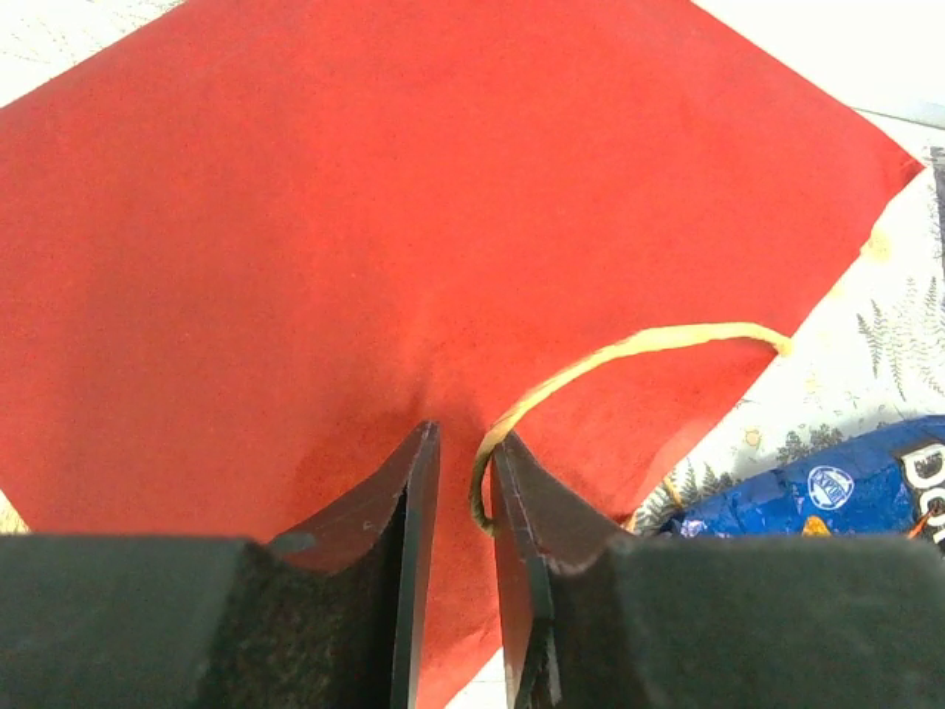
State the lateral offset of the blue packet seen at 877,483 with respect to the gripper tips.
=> Approximately 0.262 m to the right.
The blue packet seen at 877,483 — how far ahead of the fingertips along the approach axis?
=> 0.079 m more.
